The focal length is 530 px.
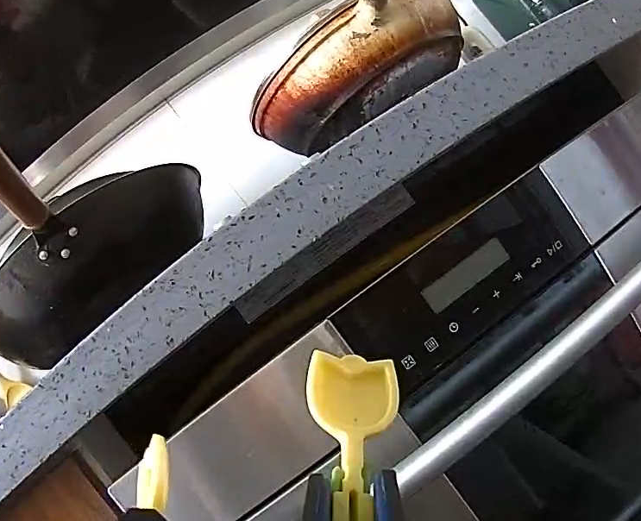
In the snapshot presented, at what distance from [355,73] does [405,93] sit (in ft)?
0.234

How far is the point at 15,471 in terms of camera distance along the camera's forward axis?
0.984 feet

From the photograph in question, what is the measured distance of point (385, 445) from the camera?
0.342 metres

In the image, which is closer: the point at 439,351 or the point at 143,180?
the point at 439,351

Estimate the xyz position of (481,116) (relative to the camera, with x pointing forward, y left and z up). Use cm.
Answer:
(34.3, -10.7, 10.2)

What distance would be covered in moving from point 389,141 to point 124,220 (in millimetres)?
325

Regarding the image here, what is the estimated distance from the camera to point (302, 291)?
0.460 meters

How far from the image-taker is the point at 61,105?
2.763 ft

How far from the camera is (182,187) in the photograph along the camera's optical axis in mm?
622

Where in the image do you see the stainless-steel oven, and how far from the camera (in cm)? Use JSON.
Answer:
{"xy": [611, 400], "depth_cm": 35.5}

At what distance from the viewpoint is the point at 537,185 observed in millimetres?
370

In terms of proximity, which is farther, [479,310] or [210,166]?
[210,166]

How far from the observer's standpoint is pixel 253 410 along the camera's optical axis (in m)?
0.341

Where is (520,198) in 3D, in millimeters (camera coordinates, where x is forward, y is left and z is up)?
(368, -144, 49)

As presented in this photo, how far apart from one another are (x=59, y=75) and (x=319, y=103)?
52.8 centimetres

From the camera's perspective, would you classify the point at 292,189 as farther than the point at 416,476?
Yes

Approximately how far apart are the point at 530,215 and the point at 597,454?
191 mm

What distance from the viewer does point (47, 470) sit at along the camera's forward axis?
0.323 metres
